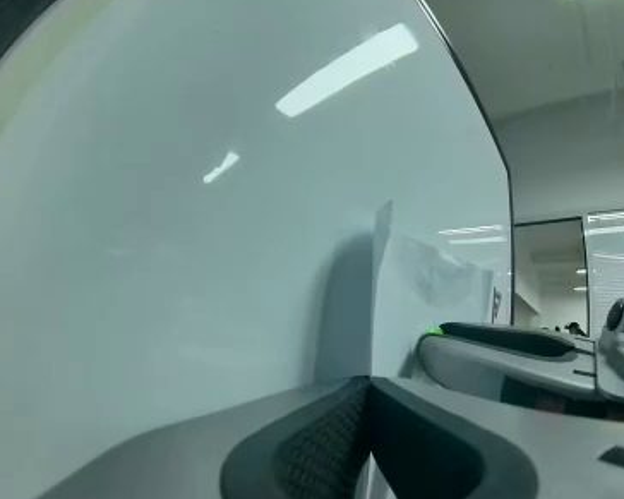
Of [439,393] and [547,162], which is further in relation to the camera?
[547,162]

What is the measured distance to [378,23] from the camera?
0.514ft

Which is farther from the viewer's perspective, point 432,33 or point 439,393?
point 432,33

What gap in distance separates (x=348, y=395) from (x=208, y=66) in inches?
5.19

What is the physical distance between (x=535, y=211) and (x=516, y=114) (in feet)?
3.794

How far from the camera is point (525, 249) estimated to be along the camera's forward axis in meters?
2.292

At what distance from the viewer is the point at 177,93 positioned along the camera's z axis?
0.077 meters

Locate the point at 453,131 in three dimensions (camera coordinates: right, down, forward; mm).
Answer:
(147, -130, 235)

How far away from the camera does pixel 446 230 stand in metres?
0.199

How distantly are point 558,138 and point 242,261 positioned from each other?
10.693ft

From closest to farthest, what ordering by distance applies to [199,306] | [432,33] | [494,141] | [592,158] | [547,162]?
[199,306], [432,33], [494,141], [592,158], [547,162]

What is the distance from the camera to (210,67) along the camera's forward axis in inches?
3.29

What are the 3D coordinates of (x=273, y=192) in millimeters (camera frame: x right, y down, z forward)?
(-15, -21, 99)

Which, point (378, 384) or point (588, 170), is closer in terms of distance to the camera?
point (378, 384)

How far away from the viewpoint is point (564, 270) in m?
1.924

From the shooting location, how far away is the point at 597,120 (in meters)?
1.436

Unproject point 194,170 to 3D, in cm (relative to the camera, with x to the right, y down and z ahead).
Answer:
(-3.8, -2.5, 8.1)

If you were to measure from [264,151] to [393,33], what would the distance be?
0.587ft

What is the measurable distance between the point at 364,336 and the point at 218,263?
0.283ft

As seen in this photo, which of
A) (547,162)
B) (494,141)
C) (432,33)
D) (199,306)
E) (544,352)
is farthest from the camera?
(547,162)

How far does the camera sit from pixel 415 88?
18.5cm

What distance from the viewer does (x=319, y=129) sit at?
115mm

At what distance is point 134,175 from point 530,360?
0.179 m
